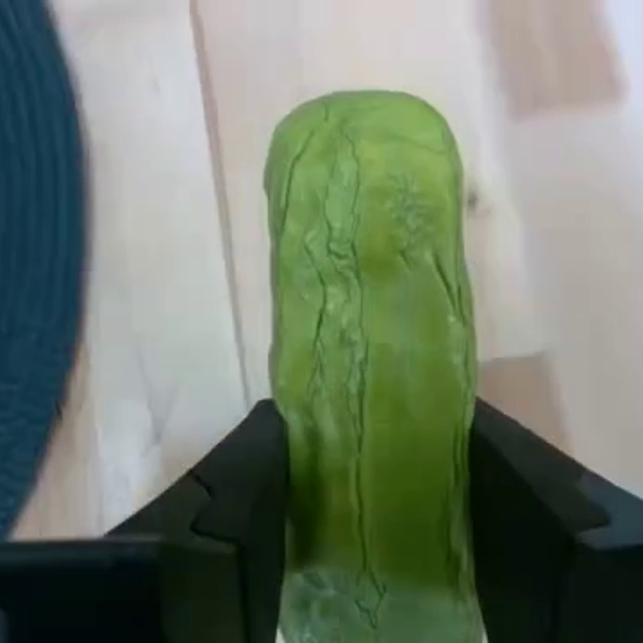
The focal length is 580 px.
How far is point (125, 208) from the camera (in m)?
0.181
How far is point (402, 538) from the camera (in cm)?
8.9
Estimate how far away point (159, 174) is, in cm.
18.3
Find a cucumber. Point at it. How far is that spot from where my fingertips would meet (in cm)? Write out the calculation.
Where the fingertips would meet: at (362, 429), depth ≈ 11.0 cm
Cucumber: at (372, 315), depth ≈ 9.0 cm
Ahead = object depth - fingertip depth = 9.0 - 11.0 = -2.0 cm
Right of the fingertips ≈ 0.0 cm
Down from the fingertips ≈ -2.1 cm
Total distance = √(ahead² + right² + down²) = √((-2.0)² + 0.0² + (-2.1)²) = 2.9 cm
